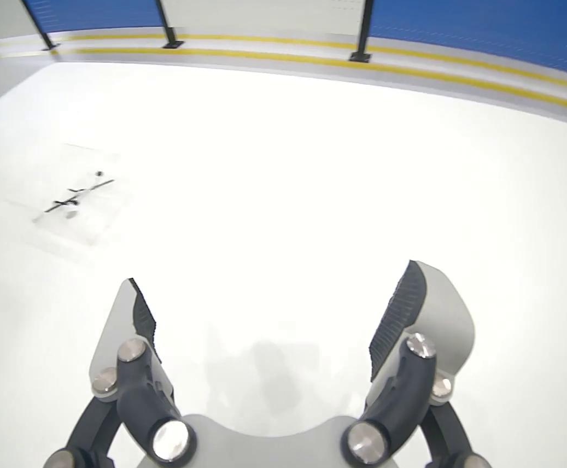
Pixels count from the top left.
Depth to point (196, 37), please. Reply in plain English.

The depth is 209 centimetres.

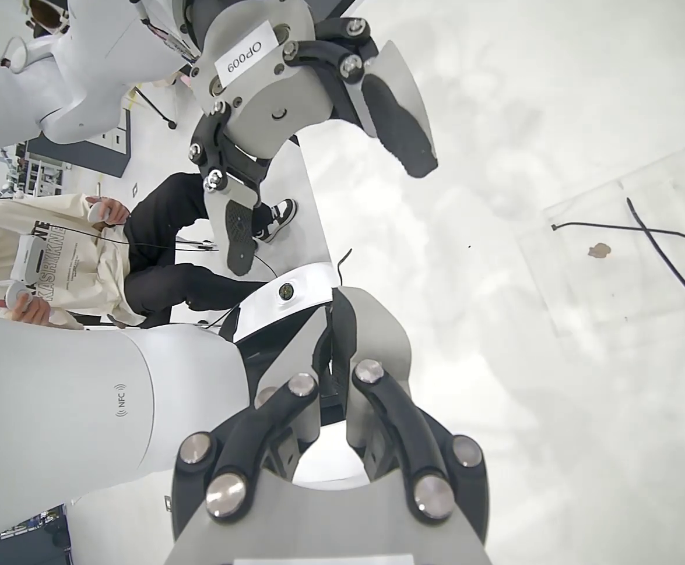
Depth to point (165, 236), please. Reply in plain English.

The depth is 99 centimetres.

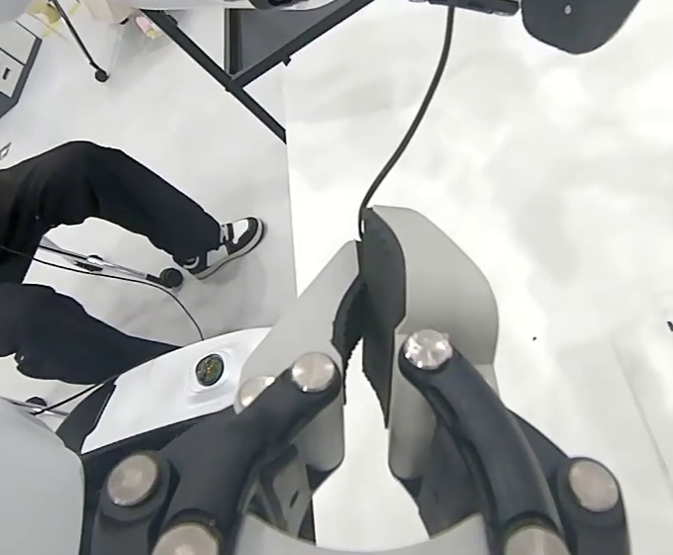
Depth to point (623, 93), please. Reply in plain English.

The depth is 28 centimetres.

